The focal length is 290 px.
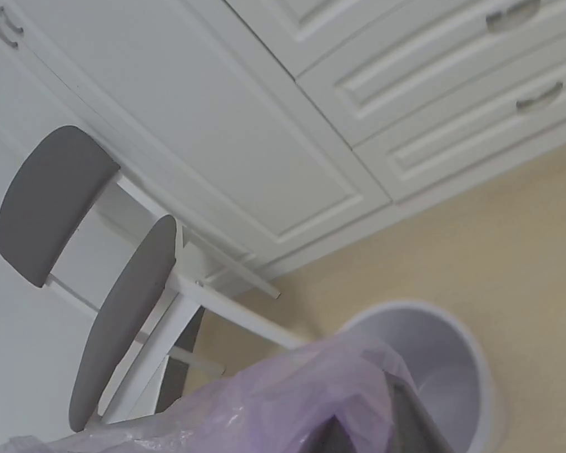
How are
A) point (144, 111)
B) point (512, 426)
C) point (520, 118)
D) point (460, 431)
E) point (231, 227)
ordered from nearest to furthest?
1. point (512, 426)
2. point (460, 431)
3. point (520, 118)
4. point (144, 111)
5. point (231, 227)

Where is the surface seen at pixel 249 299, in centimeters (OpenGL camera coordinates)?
(-12.7, -26.7, -107.7)

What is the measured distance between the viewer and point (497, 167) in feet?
1.762

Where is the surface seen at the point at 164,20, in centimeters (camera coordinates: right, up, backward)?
(-23.7, 36.4, -46.4)

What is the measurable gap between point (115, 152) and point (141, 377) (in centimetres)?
53.4

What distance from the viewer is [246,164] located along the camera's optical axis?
672 mm

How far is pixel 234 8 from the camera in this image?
43.3 centimetres

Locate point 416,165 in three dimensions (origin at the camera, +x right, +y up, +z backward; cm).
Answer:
(28.9, 13.8, -58.4)

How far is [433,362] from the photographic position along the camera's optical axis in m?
0.393

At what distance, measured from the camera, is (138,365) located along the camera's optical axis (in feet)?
1.464

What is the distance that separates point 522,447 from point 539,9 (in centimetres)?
71.6

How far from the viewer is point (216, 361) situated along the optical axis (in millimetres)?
1010

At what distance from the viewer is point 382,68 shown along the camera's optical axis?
0.453 meters

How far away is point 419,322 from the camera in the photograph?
316mm

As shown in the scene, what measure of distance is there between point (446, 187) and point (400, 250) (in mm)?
195

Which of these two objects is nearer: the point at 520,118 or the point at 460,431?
the point at 460,431

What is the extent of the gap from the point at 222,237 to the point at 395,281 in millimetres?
516

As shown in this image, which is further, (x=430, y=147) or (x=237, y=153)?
(x=237, y=153)

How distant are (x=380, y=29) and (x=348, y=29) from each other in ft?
0.174

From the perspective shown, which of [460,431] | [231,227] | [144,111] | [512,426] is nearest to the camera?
[512,426]

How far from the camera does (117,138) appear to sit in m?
0.680

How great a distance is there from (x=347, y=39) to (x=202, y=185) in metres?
0.482

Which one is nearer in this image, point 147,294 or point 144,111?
point 147,294
